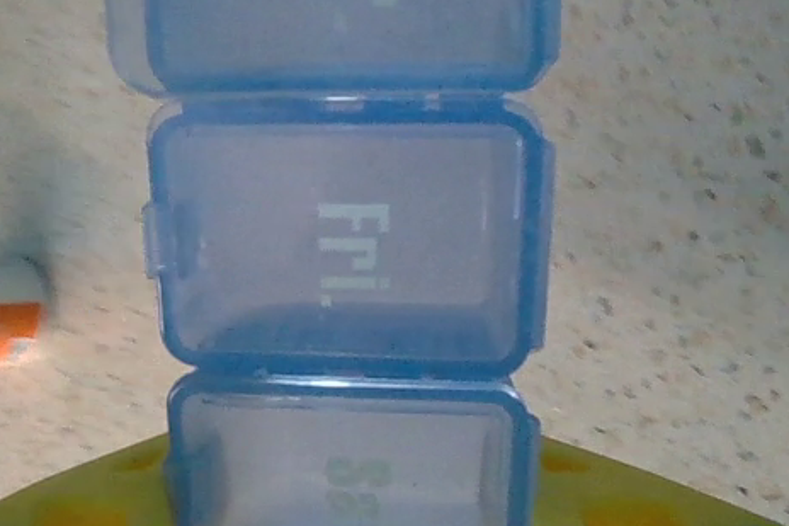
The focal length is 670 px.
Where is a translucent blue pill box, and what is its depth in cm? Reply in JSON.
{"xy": [371, 496], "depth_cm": 7.0}
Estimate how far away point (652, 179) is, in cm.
16.7
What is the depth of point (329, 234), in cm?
6.5
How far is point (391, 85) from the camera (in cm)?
6.2
